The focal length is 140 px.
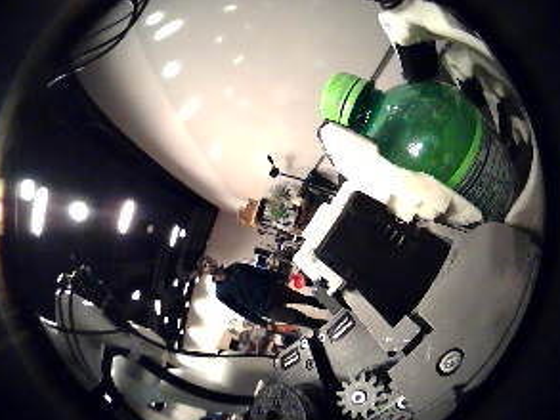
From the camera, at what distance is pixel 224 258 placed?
19.126 ft

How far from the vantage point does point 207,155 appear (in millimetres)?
1665

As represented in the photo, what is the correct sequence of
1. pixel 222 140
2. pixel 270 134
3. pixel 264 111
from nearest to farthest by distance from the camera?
pixel 264 111 < pixel 270 134 < pixel 222 140

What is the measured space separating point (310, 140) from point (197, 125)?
1042 millimetres

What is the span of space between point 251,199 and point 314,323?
2.461 m

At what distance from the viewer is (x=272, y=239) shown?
602.4 cm

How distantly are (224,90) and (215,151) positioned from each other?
0.926 metres

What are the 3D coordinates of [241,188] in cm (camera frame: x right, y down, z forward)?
(-66.9, -38.5, 250.6)

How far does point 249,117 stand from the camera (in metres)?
0.906

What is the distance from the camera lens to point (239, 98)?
0.752 m

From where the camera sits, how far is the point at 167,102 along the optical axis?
86.0 centimetres

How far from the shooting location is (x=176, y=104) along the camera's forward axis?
88.1 cm

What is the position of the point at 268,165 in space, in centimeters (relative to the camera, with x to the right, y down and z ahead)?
(-11.9, -46.4, 147.3)

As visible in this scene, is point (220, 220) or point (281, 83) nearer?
point (281, 83)

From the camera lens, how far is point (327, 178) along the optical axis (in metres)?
1.344

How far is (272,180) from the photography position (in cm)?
180.3

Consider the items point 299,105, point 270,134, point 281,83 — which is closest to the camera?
point 281,83

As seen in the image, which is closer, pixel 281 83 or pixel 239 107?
pixel 281 83

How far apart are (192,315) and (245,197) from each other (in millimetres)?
6157

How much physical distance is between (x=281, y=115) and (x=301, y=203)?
41.39 inches

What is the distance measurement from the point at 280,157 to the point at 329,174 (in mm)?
475

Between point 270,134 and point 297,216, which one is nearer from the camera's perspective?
point 270,134

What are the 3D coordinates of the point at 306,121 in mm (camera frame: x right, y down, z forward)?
(162, -540, 797)
